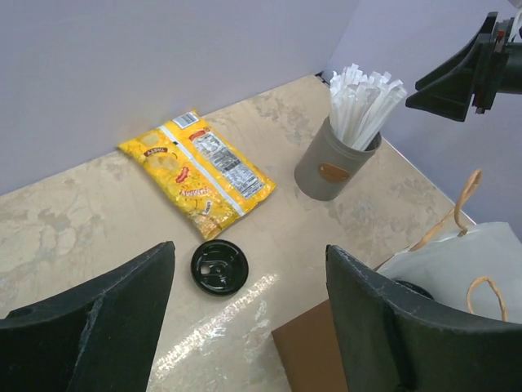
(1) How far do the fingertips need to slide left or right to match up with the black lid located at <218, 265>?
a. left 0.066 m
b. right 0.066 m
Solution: a. left 0.066 m
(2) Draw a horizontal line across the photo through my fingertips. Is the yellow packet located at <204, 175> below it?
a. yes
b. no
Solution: b. no
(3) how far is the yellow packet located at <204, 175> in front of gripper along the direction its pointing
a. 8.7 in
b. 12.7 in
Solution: b. 12.7 in
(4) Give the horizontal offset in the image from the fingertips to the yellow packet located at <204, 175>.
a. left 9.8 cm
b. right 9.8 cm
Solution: a. left 9.8 cm
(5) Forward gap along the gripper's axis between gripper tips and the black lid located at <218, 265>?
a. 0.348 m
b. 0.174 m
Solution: b. 0.174 m
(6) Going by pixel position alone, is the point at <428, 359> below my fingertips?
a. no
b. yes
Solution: b. yes
